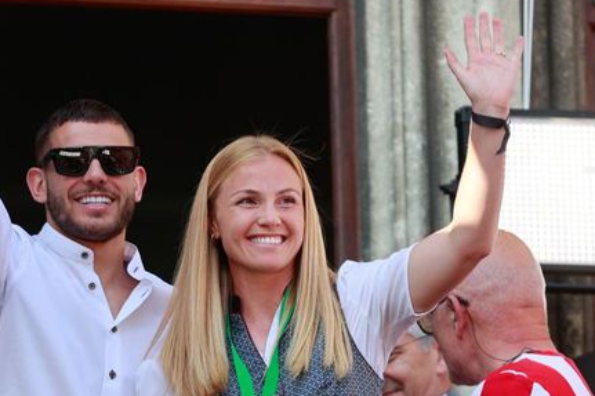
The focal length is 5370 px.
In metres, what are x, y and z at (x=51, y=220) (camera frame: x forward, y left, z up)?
(13.41, 0.61, -0.06)

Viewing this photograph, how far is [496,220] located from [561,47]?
4.99 m

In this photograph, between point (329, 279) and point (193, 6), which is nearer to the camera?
point (329, 279)

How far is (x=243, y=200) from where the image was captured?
12.7 metres

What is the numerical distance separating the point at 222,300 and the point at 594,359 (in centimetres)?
310

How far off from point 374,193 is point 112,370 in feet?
11.0

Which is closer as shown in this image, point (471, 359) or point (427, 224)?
point (471, 359)

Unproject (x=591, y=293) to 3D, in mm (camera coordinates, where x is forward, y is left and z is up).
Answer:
(15992, -875, -283)

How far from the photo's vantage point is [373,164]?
1629cm

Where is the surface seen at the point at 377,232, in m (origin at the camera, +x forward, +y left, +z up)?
(16.16, -0.24, -0.10)

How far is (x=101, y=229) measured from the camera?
13.3 m

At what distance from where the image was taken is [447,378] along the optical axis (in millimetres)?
16079

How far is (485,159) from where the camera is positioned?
12.2 meters

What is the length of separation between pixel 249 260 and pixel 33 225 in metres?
16.4

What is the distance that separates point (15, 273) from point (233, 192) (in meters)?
0.70

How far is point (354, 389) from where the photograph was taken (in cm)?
1239

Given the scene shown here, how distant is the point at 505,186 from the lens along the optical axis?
15.4 metres

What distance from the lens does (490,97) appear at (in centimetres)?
1231

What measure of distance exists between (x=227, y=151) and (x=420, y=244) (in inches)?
29.2

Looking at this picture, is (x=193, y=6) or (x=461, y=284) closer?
(x=461, y=284)

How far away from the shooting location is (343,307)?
41.1ft
